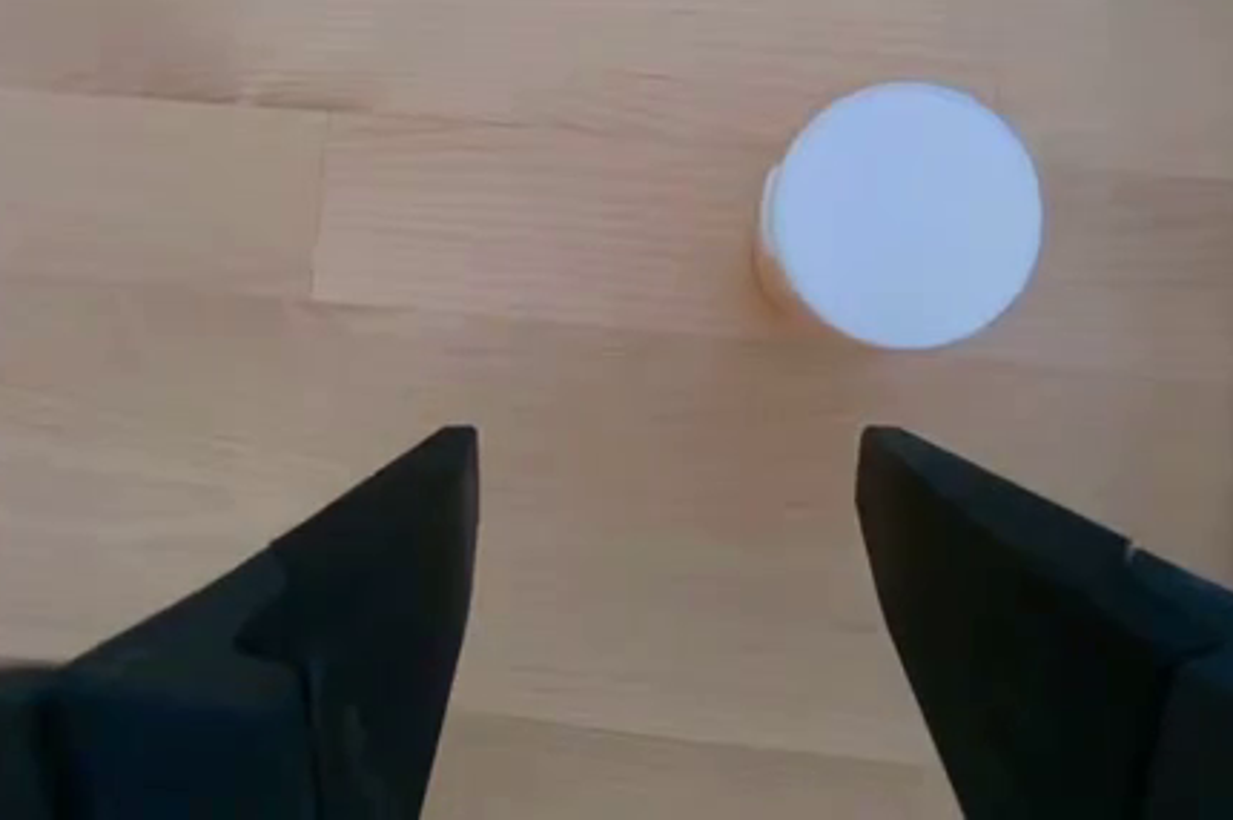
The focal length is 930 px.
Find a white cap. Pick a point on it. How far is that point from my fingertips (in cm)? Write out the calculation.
Where the fingertips would meet: pixel (687, 461), depth ~ 10.9 cm
White cap: pixel (904, 190), depth ~ 15.3 cm
Forward = object depth - fingertip depth = 15.3 - 10.9 = 4.4 cm
Right of the fingertips ~ 4.0 cm
Down from the fingertips ~ -3.7 cm
Distance = sqrt(forward**2 + right**2 + down**2) = sqrt(4.4**2 + 4.0**2 + (-3.7)**2) = 7.0 cm
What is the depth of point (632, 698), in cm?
21.8
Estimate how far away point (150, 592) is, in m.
0.23
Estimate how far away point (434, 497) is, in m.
0.08
